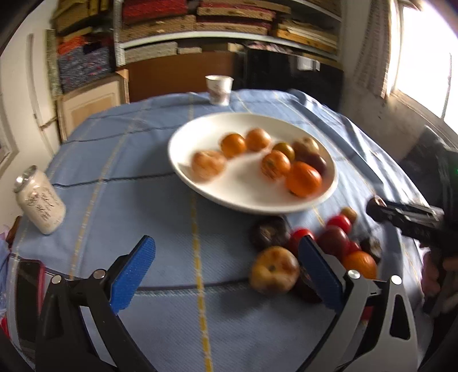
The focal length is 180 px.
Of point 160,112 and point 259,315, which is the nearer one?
point 259,315

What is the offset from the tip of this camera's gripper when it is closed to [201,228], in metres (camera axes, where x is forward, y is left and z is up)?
(0.063, 0.028, -0.010)

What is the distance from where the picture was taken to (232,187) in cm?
22.9

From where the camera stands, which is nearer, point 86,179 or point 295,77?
point 86,179

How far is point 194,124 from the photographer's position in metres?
0.298

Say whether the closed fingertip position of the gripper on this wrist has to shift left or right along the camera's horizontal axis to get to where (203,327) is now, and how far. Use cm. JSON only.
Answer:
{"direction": "left", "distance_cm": 1.9}

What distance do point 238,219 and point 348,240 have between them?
0.419 ft

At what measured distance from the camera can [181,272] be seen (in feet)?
0.512

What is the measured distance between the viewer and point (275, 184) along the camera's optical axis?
239 millimetres

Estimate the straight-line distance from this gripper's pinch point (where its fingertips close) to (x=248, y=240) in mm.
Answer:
63

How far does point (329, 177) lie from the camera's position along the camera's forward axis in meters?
0.221

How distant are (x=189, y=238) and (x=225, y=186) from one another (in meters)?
0.083

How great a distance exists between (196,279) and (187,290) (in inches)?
0.56

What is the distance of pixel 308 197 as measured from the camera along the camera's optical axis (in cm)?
20.4

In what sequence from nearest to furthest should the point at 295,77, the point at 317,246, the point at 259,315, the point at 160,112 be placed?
the point at 317,246
the point at 259,315
the point at 160,112
the point at 295,77

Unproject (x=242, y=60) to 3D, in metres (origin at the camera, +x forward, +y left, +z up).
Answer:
(1.052, -0.116, 0.948)

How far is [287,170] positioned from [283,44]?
1.451 meters

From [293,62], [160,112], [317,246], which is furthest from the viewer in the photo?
[293,62]

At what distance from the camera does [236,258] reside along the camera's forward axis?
16.9 cm

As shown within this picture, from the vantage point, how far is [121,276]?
64 mm

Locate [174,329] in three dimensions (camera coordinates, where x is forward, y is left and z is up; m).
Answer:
(0.114, 0.046, -0.124)

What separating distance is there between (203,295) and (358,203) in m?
0.265

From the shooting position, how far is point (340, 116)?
473mm

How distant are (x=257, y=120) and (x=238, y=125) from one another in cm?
4.4

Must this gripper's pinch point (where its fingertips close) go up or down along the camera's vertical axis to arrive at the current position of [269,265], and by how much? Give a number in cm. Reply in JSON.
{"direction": "down", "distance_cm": 3.2}

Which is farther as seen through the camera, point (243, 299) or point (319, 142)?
point (319, 142)

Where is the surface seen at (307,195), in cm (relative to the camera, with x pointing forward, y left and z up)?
(20.1, -9.9, -0.8)
